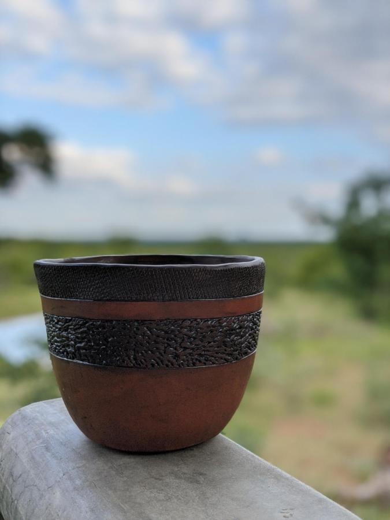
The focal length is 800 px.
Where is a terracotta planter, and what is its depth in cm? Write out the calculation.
Pixel: (152, 343)
Edges: (49, 346), (256, 341)
Size in pixels = sqrt((256 - 49)^2 + (346 - 341)^2) = 207 px
Physical size: about 12.1 cm
Depth = focal length * physical size / size in pixels = 800 * 12.1 / 207 = 46.8 cm
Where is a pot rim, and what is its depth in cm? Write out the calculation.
Pixel: (157, 264)
Edges: (34, 262), (263, 260)
Size in pixels = sqrt((263 - 34)^2 + (262 - 260)^2) = 229 px
Physical size: about 15.5 cm
Depth = focal length * physical size / size in pixels = 800 * 15.5 / 229 = 54.1 cm
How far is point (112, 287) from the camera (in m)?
0.453
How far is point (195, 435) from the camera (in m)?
0.491
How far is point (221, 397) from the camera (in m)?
0.482
